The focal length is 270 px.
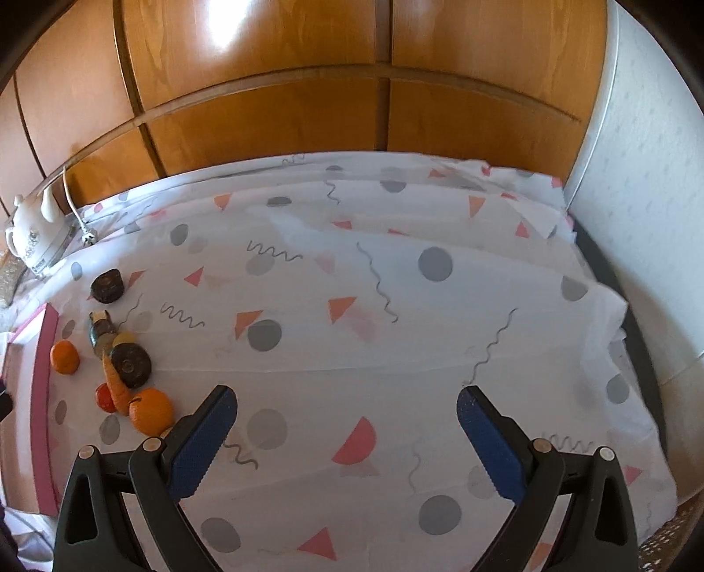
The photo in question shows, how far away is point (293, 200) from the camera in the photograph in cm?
28.8

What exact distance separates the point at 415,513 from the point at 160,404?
0.194 m

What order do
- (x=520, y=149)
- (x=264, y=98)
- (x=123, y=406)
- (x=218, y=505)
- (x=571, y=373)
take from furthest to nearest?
(x=520, y=149) → (x=264, y=98) → (x=571, y=373) → (x=123, y=406) → (x=218, y=505)

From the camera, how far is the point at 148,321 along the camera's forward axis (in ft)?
0.740

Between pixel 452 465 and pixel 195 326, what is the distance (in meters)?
0.242

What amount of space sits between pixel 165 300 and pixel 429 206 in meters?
0.306

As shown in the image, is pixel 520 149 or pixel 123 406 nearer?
pixel 123 406

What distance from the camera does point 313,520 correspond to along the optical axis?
134 millimetres

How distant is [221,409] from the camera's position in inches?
3.52

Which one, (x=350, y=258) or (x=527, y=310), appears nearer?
(x=527, y=310)

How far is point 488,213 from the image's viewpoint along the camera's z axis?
0.278 meters

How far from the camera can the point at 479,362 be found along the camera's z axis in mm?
194

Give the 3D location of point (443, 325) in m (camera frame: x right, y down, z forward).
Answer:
(0.081, 0.015, 0.214)

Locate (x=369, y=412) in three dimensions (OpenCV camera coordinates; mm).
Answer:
(17, 73, 179)

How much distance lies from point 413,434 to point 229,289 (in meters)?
0.206

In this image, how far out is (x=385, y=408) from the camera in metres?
0.181

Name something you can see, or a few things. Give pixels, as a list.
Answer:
- white wall (651, 176)

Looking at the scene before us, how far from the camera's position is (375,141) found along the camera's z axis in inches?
13.52
